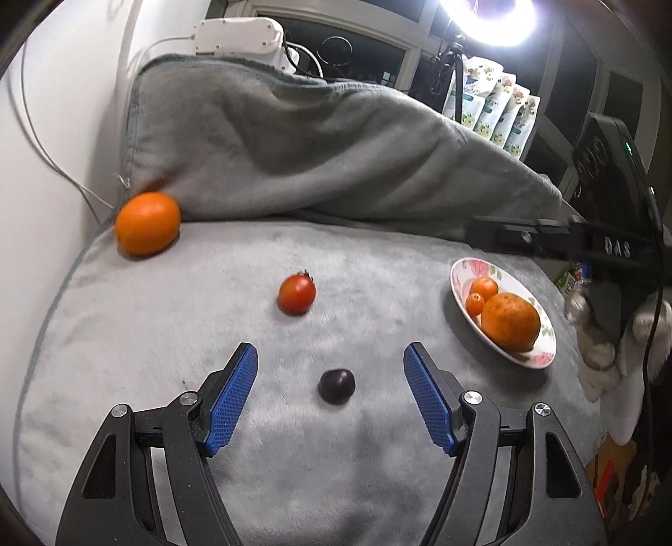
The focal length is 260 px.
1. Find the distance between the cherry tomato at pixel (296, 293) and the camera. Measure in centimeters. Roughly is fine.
The depth is 21 centimeters.
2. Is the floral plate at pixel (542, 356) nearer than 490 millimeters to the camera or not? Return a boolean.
true
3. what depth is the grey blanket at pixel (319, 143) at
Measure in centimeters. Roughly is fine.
Maybe 28 centimeters.
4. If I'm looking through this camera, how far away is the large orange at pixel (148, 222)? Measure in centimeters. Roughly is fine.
Depth: 20 centimeters.
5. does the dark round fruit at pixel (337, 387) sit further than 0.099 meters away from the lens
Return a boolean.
true
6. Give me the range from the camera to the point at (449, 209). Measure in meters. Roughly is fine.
0.38 meters from the camera.
